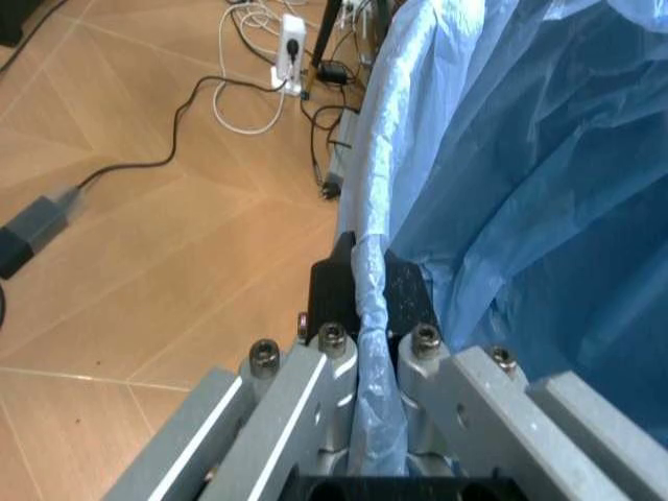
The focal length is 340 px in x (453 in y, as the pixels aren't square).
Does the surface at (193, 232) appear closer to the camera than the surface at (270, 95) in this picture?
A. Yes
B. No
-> A.
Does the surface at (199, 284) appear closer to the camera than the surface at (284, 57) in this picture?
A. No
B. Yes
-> B.
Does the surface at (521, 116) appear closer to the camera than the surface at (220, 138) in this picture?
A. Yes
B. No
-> A.
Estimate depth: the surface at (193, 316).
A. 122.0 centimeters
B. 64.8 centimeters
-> B.
